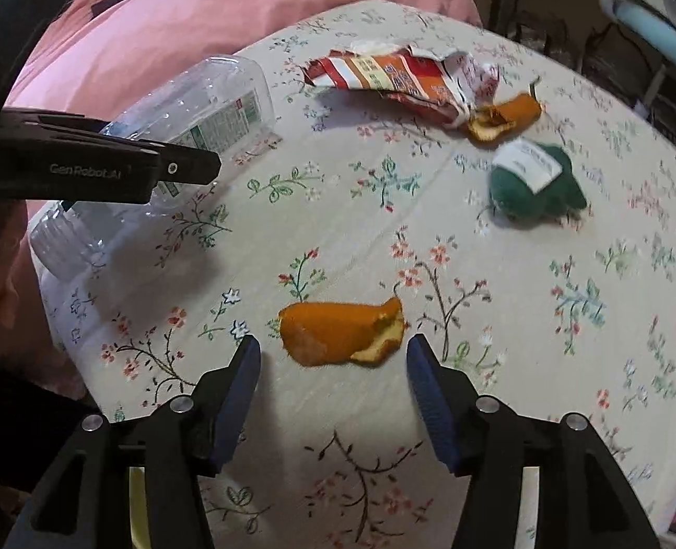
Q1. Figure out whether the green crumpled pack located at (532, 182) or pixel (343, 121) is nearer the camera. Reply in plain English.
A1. Closer: the green crumpled pack located at (532, 182)

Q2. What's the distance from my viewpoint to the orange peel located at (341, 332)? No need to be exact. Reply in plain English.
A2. Looks like 113 mm.

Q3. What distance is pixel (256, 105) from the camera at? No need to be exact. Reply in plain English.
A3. Approximately 158 mm.

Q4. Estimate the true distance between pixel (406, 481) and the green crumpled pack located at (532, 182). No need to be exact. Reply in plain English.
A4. Estimated: 152 mm.

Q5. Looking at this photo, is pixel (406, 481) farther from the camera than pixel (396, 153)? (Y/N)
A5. N.

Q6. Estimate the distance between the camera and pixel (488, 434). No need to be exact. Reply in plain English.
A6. I'd estimate 61 mm.

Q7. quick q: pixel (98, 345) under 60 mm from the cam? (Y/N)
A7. N.

